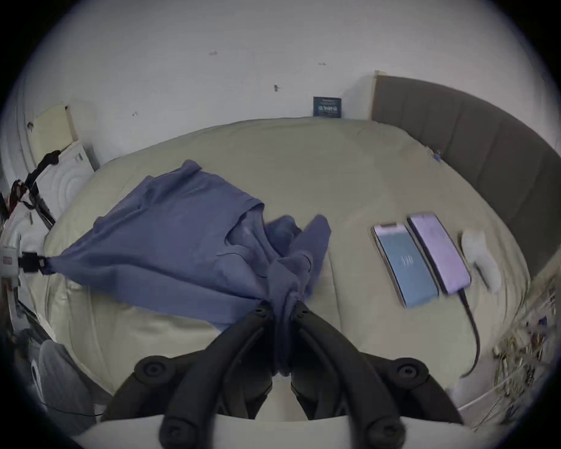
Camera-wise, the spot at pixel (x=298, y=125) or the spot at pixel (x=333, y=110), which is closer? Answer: the spot at pixel (x=298, y=125)
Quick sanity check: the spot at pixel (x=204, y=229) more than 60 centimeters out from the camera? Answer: no
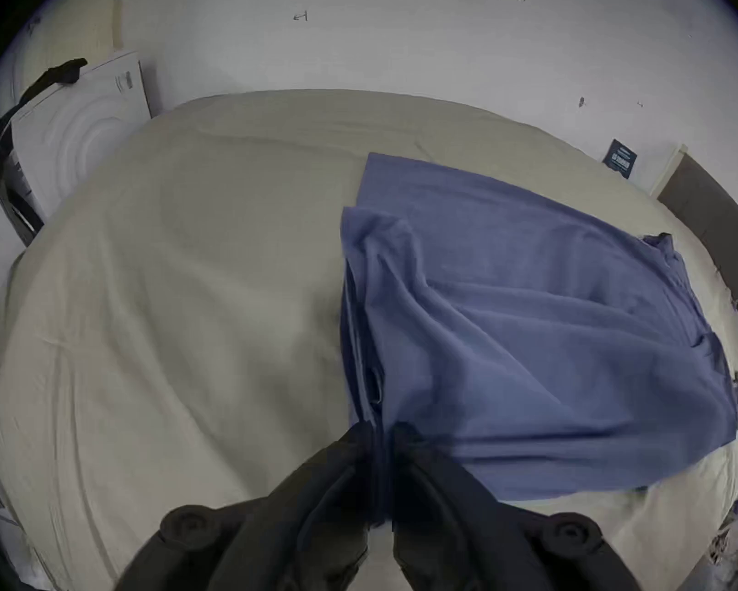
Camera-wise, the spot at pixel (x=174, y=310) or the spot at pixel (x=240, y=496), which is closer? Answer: the spot at pixel (x=240, y=496)
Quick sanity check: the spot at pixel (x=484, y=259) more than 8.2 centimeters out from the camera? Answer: yes
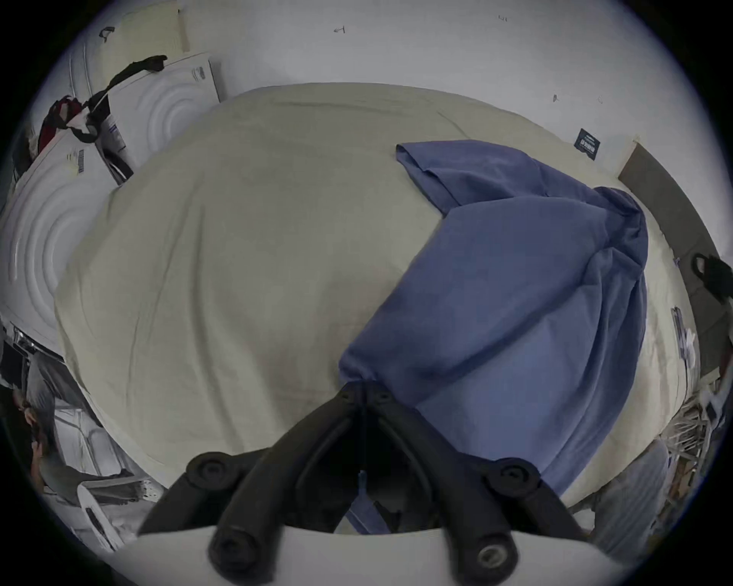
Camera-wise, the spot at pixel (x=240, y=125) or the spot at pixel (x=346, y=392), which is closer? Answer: the spot at pixel (x=346, y=392)
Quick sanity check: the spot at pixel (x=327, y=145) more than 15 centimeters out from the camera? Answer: yes
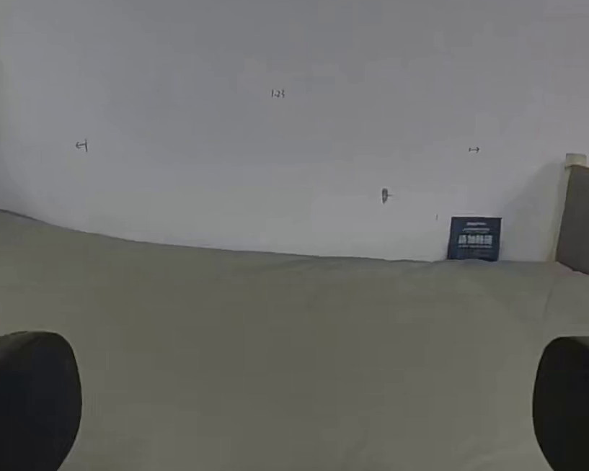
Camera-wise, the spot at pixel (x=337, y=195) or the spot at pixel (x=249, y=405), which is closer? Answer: the spot at pixel (x=249, y=405)
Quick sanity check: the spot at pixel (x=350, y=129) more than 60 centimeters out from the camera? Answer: yes
